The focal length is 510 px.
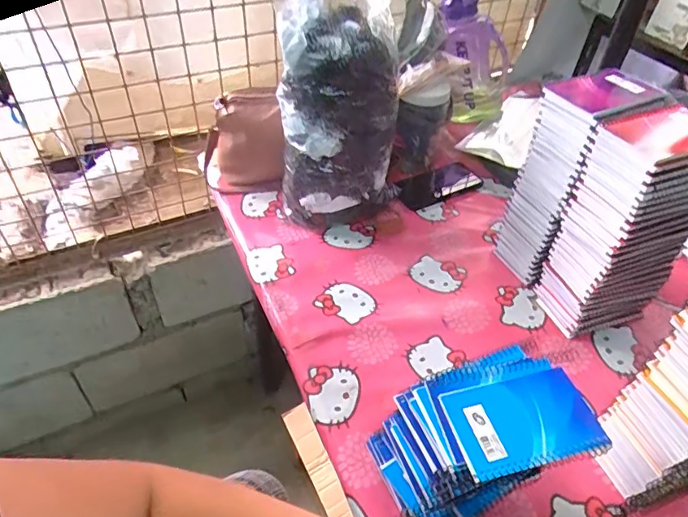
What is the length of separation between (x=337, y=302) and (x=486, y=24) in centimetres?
69.8

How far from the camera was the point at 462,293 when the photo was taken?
76.0cm

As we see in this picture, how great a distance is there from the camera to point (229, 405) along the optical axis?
4.404ft

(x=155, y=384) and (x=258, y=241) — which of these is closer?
(x=258, y=241)

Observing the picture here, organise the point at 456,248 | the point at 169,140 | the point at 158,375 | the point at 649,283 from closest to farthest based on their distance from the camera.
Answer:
the point at 649,283 < the point at 456,248 < the point at 158,375 < the point at 169,140

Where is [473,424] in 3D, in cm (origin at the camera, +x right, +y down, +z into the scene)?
(11.5, 14.8, 45.1)

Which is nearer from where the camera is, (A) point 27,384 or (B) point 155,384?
(A) point 27,384

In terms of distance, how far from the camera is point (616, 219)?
0.595 m

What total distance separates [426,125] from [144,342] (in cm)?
77.7

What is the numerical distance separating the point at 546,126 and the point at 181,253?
78.5cm

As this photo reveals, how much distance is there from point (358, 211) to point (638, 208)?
15.95 inches

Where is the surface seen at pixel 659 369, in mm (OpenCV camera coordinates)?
(300, 106, 485)

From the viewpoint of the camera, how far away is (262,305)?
2.424 ft

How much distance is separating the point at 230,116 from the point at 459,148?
447 millimetres

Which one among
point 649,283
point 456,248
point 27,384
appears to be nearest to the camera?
point 649,283

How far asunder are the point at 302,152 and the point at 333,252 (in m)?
0.161

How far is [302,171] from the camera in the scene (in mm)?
793

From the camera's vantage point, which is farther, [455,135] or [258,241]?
[455,135]

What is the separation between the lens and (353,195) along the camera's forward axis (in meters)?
0.804

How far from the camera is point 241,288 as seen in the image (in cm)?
121.2

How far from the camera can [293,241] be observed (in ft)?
2.664

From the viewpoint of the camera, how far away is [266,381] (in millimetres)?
1388

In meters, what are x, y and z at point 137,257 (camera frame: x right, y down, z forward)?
(-0.431, -0.003, 1.057)
